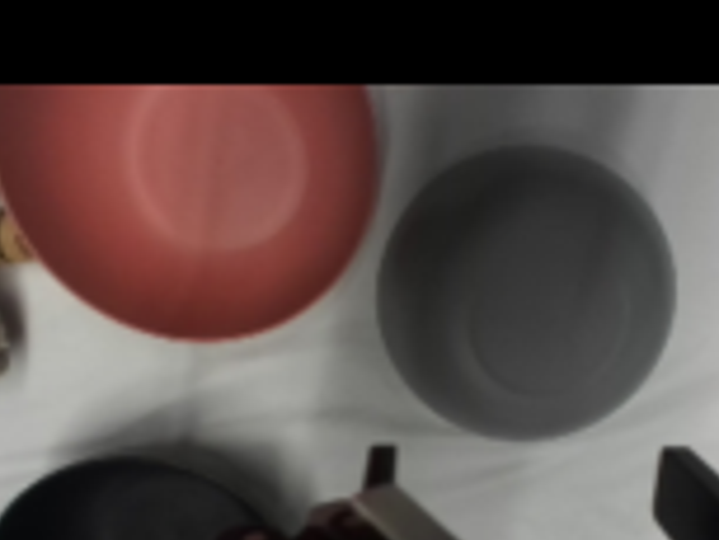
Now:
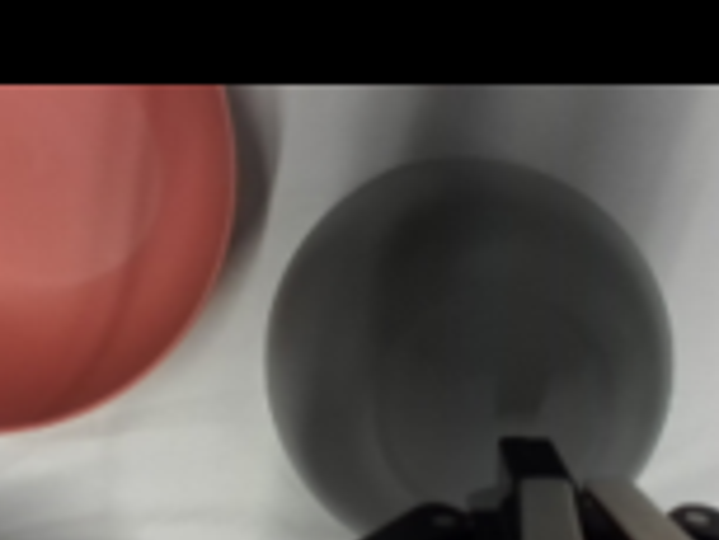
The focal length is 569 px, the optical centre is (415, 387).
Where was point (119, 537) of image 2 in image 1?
[273, 431]
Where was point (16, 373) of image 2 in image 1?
[220, 306]
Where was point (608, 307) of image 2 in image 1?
[628, 247]
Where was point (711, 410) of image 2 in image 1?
[712, 332]
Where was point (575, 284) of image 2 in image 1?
[604, 231]
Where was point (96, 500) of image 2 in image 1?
[258, 403]
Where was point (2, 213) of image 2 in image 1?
[202, 197]
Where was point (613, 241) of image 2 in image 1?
[631, 201]
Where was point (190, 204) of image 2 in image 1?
[334, 186]
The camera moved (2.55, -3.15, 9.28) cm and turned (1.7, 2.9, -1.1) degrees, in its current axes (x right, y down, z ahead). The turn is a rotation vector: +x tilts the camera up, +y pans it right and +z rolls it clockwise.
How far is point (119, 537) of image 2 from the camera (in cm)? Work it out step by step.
In image 1: (273, 431)
Lens distortion: small
Corrected for the turn = (273, 431) rotated by (-1.7, -2.9, 1.1) degrees = (241, 446)
Disparity in x = 241 - 119 = 122 px
Pixels from centre = 241 - 415 = -174 px
Depth = (focal length * move right - pixels from centre * move ahead) / disparity = (569 * 2.55 - (-174) * 9.28) / 122 = (1450.95 - (-1614.72)) / 122 = 3065.67 / 122 = 25.1 cm
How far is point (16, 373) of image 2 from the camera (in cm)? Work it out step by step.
In image 1: (220, 306)
Lens distortion: small
Corrected for the turn = (220, 306) rotated by (-1.7, -2.9, 1.1) degrees = (190, 318)
Disparity in x = 190 - 16 = 174 px
Pixels from centre = 190 - 415 = -225 px
Depth = (focal length * move right - pixels from centre * move ahead) / disparity = (569 * 2.55 - (-225) * 9.28) / 174 = (1450.95 - (-2088)) / 174 = 3538.95 / 174 = 20.3 cm
